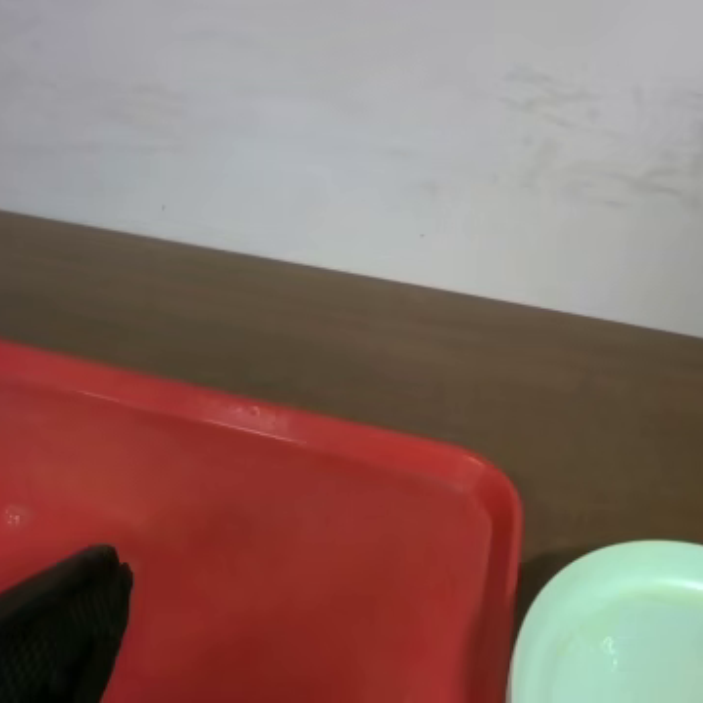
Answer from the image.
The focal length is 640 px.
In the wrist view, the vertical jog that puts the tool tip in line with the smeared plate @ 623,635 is 0.158 m down.
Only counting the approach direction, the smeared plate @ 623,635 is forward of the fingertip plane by 0.129 m.
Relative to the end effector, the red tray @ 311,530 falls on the left.
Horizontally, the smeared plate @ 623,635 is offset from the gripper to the right.
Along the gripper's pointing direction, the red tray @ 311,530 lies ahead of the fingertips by 0.185 m.
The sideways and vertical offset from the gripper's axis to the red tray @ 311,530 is 0.060 m left and 0.149 m down.
